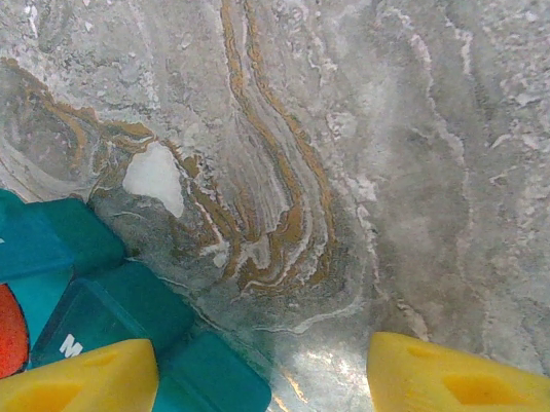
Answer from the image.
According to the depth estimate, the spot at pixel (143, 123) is 0.110 m from the camera.
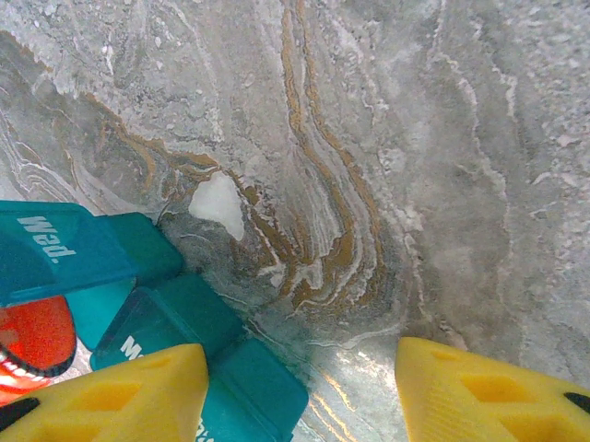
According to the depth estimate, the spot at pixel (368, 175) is 0.092 m from the camera.
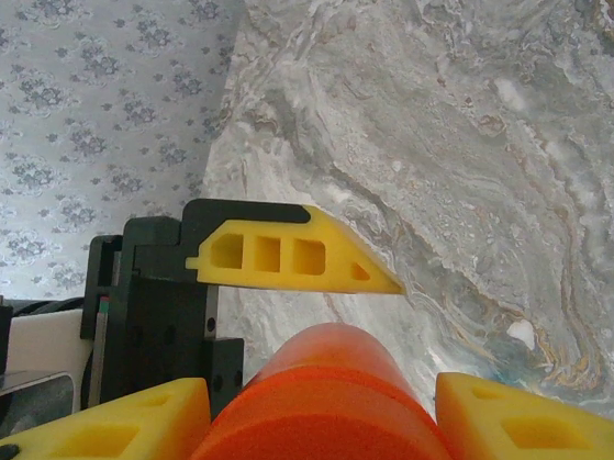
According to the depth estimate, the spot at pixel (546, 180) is 0.301 m from the camera.
